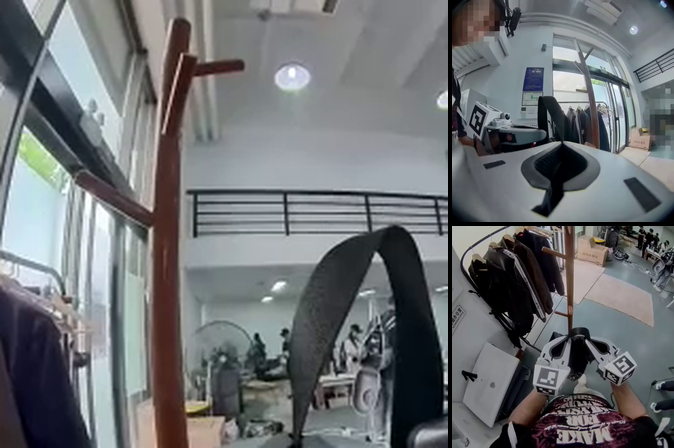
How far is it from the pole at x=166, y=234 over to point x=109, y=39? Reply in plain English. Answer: distance from the pole at x=166, y=234 to point x=109, y=39 is roughly 3.34 meters
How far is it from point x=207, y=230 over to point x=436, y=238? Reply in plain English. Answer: distance from point x=207, y=230 to point x=436, y=238 is roughly 3.97 meters
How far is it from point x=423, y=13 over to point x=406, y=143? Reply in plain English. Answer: distance from point x=423, y=13 to point x=406, y=143 is roughly 2.34 meters
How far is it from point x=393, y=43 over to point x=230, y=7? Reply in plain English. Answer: distance from point x=393, y=43 to point x=230, y=7 is roughly 2.54 meters
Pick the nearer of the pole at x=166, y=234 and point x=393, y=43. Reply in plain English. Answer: Looking at the pole at x=166, y=234 and point x=393, y=43, the camera sits closer to the pole at x=166, y=234.
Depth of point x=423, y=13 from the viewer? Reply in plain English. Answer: The z-distance from the camera to point x=423, y=13 is 3.79 meters.
